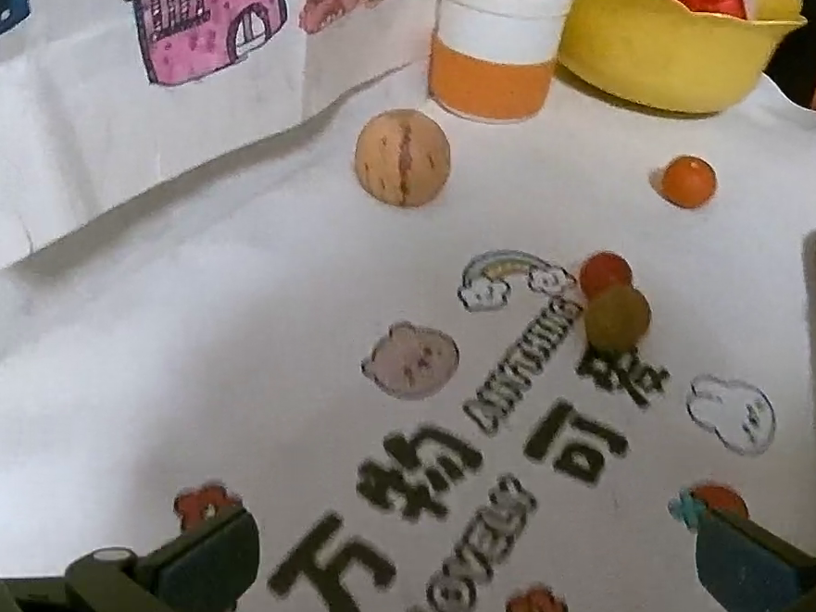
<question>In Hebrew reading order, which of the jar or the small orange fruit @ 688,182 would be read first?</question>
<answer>the small orange fruit</answer>
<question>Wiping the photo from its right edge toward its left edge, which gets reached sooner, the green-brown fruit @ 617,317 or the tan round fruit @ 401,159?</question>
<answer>the green-brown fruit</answer>
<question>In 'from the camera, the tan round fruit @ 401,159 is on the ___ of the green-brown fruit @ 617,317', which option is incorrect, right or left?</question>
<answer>right</answer>
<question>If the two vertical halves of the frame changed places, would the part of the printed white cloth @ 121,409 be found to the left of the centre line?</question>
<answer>no</answer>
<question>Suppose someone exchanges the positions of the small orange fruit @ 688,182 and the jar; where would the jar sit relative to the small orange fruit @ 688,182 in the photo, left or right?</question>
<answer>right</answer>
